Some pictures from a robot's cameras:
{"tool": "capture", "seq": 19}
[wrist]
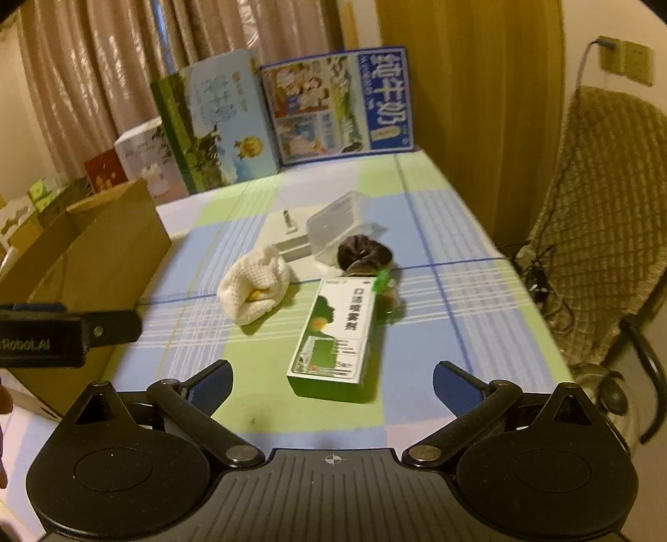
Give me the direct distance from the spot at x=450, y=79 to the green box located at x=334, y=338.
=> approx. 662 millimeters
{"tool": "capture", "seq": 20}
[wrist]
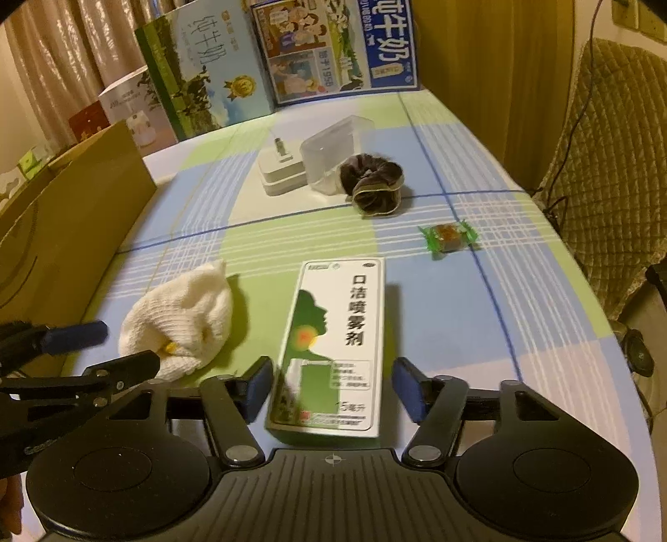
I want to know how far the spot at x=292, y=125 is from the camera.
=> approx. 461 millimeters
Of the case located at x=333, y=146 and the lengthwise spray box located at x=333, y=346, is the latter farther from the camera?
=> no
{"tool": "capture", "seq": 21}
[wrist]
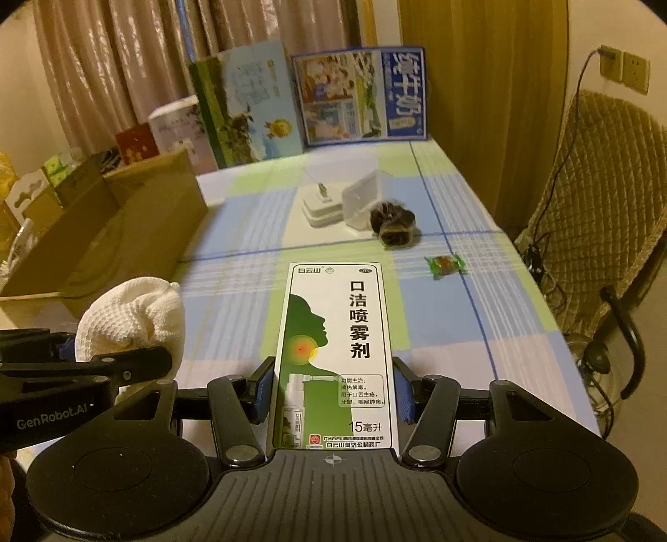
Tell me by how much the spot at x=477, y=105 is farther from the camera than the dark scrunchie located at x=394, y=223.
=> approx. 280 millimeters
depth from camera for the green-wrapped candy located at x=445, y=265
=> approx. 349 millimeters
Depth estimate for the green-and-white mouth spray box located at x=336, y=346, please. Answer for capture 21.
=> approx. 134 millimeters
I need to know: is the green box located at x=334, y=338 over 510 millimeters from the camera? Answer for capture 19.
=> no
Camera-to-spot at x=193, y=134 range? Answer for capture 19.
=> approx. 522 millimeters
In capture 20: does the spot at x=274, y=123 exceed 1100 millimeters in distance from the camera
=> no
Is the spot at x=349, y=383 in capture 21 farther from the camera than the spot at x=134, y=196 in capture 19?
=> no
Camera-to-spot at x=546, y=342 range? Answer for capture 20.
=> approx. 170 millimeters
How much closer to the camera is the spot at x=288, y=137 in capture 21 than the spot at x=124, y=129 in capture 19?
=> 605 millimeters
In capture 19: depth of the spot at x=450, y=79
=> approx. 562 millimeters
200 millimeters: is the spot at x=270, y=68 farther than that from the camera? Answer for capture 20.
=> yes
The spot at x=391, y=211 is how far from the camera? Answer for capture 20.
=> approx. 274 millimeters
